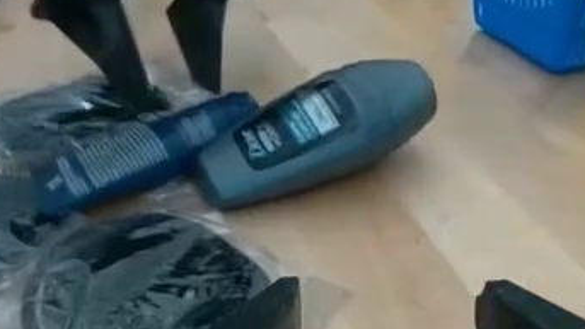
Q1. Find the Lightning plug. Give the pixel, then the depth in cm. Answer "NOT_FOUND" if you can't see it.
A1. NOT_FOUND

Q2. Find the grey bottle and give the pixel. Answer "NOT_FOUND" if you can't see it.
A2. column 323, row 125

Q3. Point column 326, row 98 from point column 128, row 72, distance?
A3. 10.6 centimeters

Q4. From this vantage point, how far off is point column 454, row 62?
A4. 35.7 centimeters

